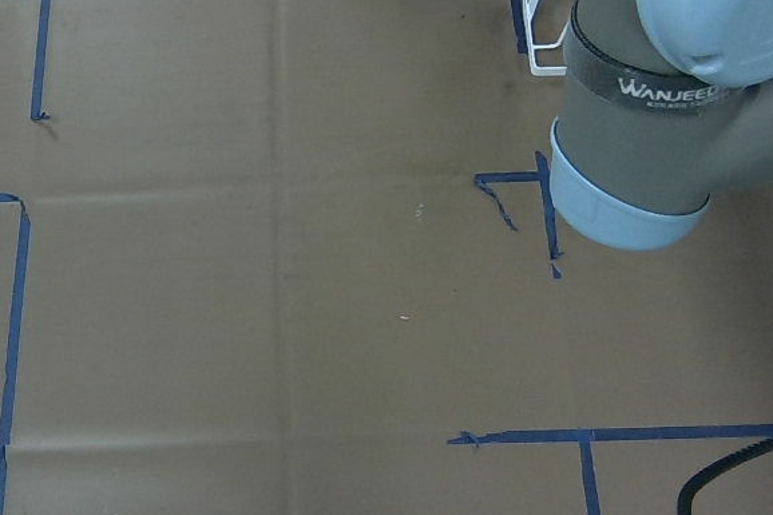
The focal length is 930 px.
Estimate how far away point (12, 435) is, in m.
0.802
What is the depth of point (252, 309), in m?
0.837
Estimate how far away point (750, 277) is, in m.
0.828
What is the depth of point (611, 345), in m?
0.805
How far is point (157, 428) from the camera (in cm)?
79.7
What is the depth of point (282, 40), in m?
0.951
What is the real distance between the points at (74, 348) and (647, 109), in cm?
57.5
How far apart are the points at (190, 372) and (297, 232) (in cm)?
16.2
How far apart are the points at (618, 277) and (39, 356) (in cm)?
52.0
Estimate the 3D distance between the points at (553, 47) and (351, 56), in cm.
20.0
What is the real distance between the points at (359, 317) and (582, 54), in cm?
45.8
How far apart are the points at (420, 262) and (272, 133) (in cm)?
19.2
